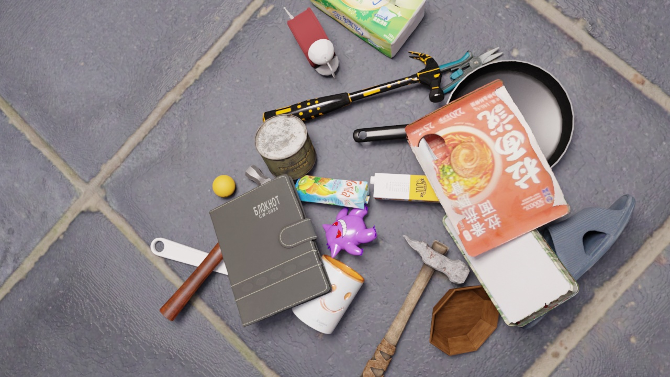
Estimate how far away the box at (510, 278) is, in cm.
74.3
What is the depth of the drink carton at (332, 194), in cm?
82.3
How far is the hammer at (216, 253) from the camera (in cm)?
84.4
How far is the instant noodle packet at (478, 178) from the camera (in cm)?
73.2
